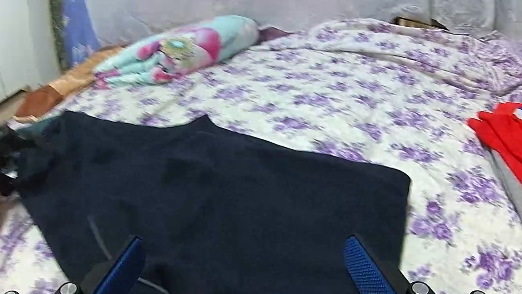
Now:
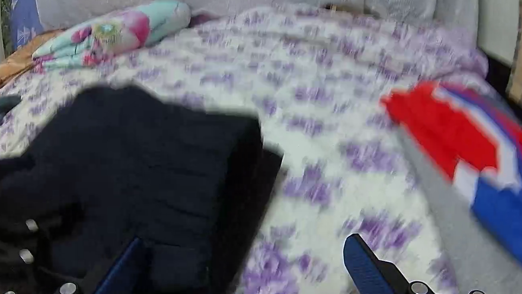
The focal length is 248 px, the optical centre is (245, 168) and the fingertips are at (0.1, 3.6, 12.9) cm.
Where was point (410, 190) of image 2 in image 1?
[512, 222]
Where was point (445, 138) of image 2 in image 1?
out of view
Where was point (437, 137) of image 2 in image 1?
out of view
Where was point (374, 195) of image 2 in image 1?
[485, 228]
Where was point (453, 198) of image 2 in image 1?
out of view
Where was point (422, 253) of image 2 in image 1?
out of view
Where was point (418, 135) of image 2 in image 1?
[510, 162]
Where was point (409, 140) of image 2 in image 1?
[504, 168]
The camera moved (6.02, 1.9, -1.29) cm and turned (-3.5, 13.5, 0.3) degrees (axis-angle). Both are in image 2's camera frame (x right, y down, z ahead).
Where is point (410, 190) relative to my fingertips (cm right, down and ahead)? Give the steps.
Same point in image 1: (512, 222)
Lens distortion: too large to triangulate
Depth ≈ 19.0 cm
Right of the camera ≈ 15.1 cm
Down from the camera ≈ 1.9 cm
From the fingertips = (right, down, depth) − fingertips = (15.1, 1.9, 19.0) − (0.1, 3.6, 12.9) = (15.0, -1.7, 6.1) cm
Would the fingertips close on that exact spot? no
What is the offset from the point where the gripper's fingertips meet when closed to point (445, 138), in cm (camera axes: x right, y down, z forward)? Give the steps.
Same point in image 1: out of view, so can't triangulate
Depth ≈ 21.2 cm
Right of the camera ≈ 22.7 cm
Down from the camera ≈ -3.5 cm
From the fingertips = (right, down, depth) − fingertips = (22.7, -3.5, 21.2) − (0.1, 3.6, 12.9) = (22.6, -7.1, 8.3) cm
Would the fingertips close on that exact spot? no
